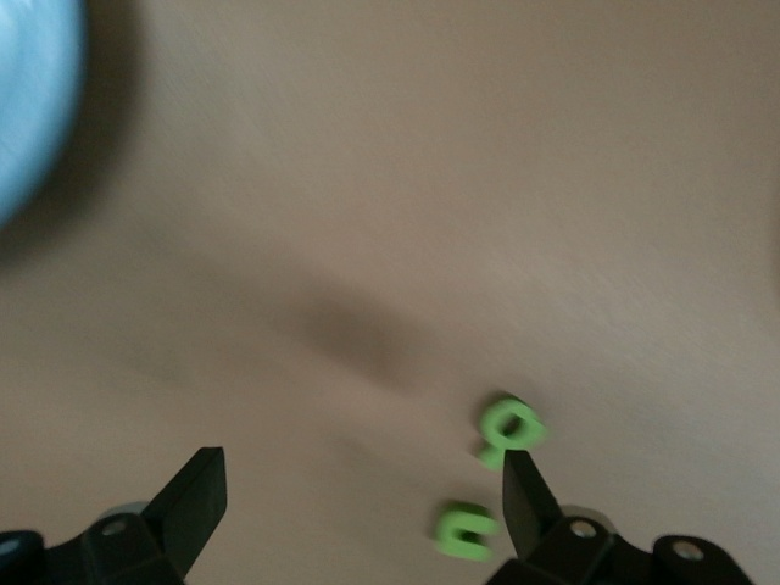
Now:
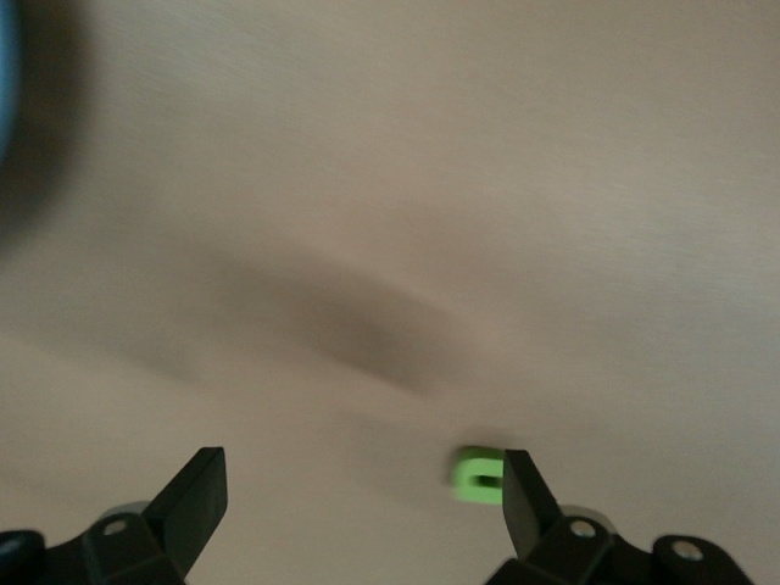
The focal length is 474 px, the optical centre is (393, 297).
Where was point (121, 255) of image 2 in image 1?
[152, 285]
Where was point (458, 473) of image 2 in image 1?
[444, 526]
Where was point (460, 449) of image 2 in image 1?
[446, 500]
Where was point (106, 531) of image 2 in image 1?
on the gripper
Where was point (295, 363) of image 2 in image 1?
[303, 406]
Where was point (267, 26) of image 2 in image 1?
[328, 104]
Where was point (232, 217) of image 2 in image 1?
[267, 263]
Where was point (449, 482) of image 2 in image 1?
[433, 534]
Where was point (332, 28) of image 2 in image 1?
[384, 115]
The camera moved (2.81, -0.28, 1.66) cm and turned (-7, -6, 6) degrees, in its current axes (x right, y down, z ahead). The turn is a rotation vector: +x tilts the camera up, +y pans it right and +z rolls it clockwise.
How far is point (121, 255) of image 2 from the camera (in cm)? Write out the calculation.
In image 1: (152, 285)
Lens distortion: small
Corrected for the turn = (152, 285) rotated by (7, 6, -6) degrees = (207, 250)
Parallax in x = 207 - 121 = 86 px
Pixels from centre = 207 - 393 = -186 px
Depth = (focal length × move right - pixels from centre × move ahead) / parallax = (474 × 2.81 - (-186) × 1.66) / 86 = (1331.94 - (-308.76)) / 86 = 1640.7 / 86 = 19.1 cm
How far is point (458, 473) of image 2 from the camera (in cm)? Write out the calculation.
In image 1: (444, 526)
Lens distortion: small
Corrected for the turn = (444, 526) rotated by (7, 6, -6) degrees = (511, 453)
Parallax in x = 511 - 458 = 53 px
Pixels from centre = 511 - 393 = 118 px
Depth = (focal length × move right - pixels from centre × move ahead) / parallax = (474 × 2.81 - 118 × 1.66) / 53 = (1331.94 - 195.88) / 53 = 1136.06 / 53 = 21.4 cm
